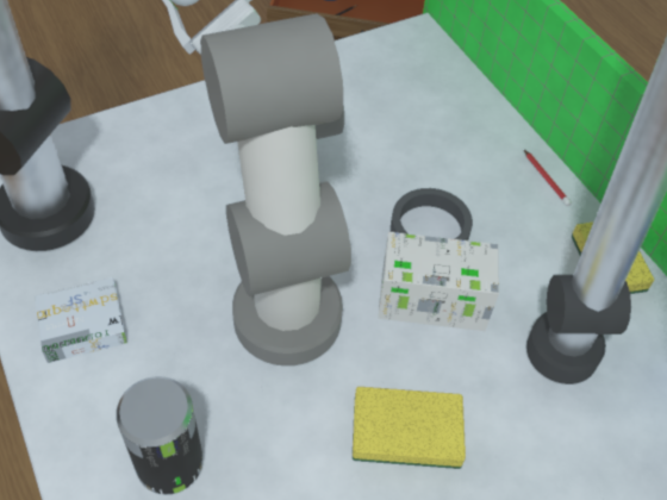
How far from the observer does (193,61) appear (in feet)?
7.805

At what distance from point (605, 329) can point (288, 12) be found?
183.5cm

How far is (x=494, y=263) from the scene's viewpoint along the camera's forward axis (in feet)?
2.866

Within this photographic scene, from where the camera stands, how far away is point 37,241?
3.053 ft

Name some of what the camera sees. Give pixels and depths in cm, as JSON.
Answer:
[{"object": "sponge", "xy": [409, 427], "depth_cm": 81.3}, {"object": "box", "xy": [80, 320], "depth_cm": 86.9}]

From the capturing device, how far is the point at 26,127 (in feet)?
2.674

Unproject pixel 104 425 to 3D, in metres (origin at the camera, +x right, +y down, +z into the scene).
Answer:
(-0.232, 0.177, 0.826)

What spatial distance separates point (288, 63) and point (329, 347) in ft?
1.138

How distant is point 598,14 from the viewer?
8.479ft

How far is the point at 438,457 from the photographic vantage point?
79.8cm

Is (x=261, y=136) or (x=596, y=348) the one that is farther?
(x=596, y=348)

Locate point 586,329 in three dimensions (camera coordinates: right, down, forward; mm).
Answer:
(245, 76, 801)

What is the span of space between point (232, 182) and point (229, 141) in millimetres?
359

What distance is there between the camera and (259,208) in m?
0.735

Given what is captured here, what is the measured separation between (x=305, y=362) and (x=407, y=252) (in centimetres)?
15.9

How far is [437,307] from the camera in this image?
885mm

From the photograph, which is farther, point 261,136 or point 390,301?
point 390,301
